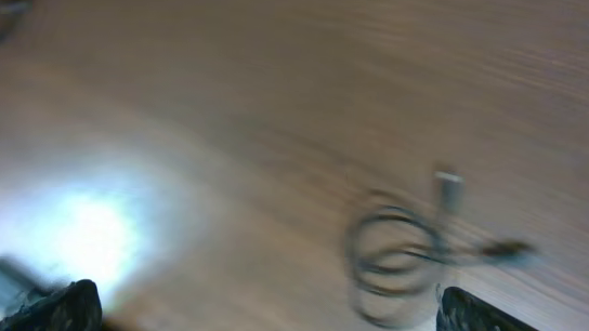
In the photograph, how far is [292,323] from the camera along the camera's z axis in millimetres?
414

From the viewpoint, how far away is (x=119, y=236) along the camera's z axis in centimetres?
47.0

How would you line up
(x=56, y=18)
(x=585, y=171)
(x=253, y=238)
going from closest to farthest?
(x=585, y=171)
(x=253, y=238)
(x=56, y=18)

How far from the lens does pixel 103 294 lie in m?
0.48

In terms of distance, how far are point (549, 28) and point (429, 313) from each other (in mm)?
300

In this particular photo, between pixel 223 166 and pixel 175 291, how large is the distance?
0.18 metres

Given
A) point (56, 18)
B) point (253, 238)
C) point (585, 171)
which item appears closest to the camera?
point (585, 171)

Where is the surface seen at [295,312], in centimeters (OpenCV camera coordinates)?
(0.0, 17.4, 41.3)

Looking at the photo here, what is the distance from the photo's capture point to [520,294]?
0.35 m

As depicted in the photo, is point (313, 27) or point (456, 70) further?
point (313, 27)

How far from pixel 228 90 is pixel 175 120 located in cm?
8.2

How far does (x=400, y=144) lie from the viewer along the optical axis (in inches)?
14.83

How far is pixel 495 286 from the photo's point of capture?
36.0cm

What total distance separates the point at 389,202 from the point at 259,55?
0.22 meters

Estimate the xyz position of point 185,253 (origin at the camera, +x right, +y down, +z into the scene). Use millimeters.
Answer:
(-141, 114, 445)

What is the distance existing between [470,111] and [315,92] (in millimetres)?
158

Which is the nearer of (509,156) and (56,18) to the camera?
(509,156)

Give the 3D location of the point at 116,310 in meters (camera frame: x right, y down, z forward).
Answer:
(-0.253, 0.207, 0.477)

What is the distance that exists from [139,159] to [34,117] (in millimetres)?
197

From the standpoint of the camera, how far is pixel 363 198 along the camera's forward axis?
388 mm

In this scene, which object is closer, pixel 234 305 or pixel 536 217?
pixel 536 217

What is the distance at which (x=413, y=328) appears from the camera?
381mm

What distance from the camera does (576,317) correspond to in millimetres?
344
